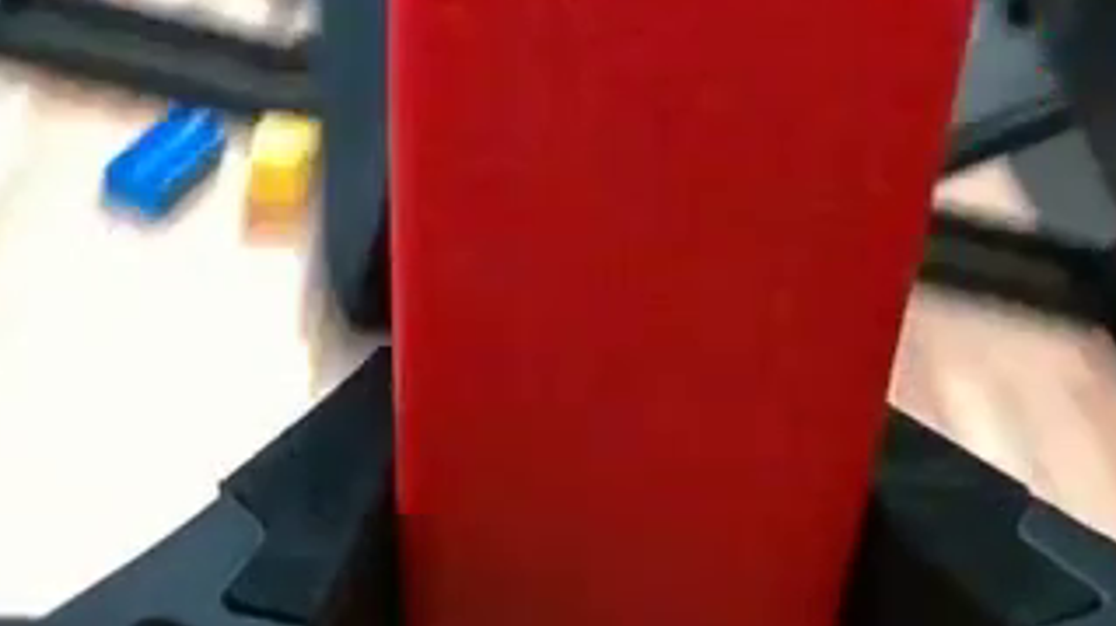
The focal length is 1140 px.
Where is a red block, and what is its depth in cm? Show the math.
Position in the image: (669, 264)
Edge pixels: (393, 288), (903, 316)
Size in pixels = √((903 − 393)² + (316 − 288)²) = 511 px
True size ≈ 3.1 cm
Distance from the camera = focal length × true size ÷ size in pixels = 1140 × 3.1 ÷ 511 = 6.9 cm
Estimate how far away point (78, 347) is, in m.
0.477
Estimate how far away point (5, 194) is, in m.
0.538
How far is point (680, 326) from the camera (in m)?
0.068
